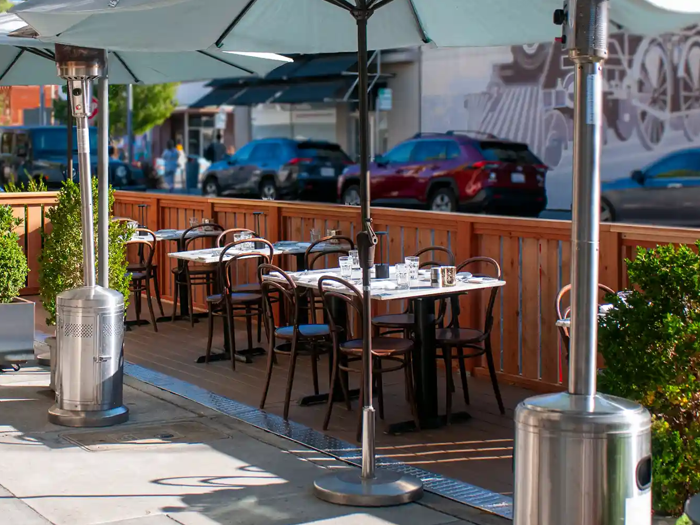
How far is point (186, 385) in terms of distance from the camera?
27.1 ft

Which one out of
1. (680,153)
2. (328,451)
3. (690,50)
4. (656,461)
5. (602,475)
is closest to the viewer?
(602,475)

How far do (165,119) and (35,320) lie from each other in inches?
1684

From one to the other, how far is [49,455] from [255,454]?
1.19 meters

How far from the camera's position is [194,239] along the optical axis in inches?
458

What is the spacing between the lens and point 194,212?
12387mm

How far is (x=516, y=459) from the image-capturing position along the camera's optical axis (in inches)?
161

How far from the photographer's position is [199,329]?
1103 cm

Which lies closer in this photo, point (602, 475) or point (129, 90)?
point (602, 475)

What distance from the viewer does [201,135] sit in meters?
52.0

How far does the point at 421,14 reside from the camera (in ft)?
23.8

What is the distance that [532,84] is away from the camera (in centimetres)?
2654

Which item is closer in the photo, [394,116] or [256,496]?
[256,496]

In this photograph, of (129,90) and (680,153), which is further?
(129,90)

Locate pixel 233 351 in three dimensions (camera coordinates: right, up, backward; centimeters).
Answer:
(-96, -74, -889)

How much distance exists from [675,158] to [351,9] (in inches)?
516

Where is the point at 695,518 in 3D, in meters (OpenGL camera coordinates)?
(1.00, -0.74, -3.12)

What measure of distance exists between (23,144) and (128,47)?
922 inches

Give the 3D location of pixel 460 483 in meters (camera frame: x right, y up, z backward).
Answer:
(0.59, -1.19, -5.80)

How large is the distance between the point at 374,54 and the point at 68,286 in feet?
80.0

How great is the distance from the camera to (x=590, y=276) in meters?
4.00

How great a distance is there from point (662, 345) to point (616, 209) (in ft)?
46.4

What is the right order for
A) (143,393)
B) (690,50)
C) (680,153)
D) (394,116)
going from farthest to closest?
(394,116) → (690,50) → (680,153) → (143,393)
